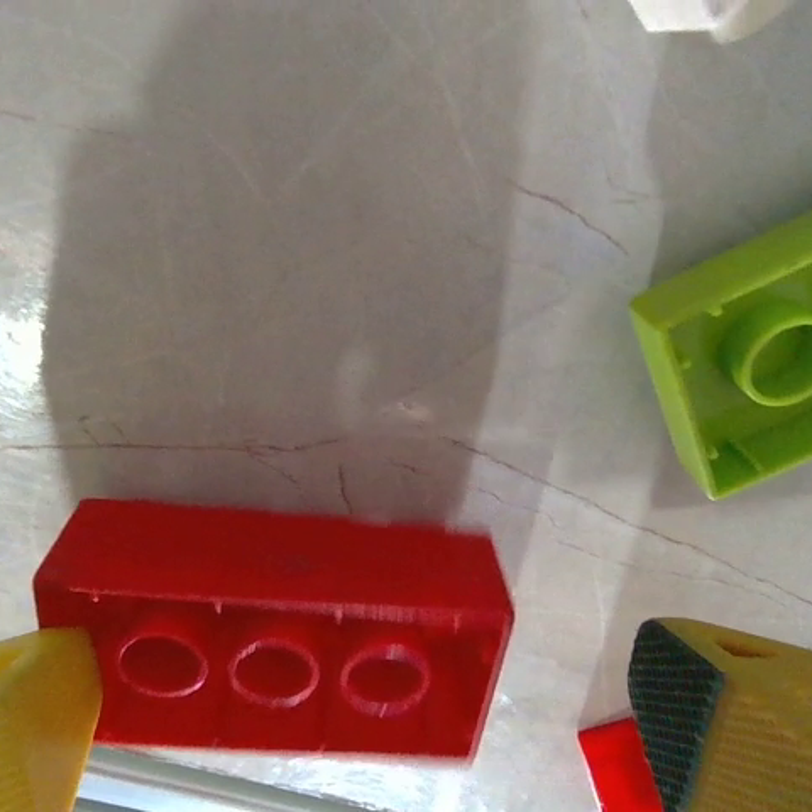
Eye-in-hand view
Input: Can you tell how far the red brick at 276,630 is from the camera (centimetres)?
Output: around 9.1 centimeters
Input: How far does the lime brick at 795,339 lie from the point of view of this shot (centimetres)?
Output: around 9.0 centimeters
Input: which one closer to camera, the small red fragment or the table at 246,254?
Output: the table
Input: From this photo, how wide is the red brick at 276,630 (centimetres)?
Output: around 3.5 centimeters
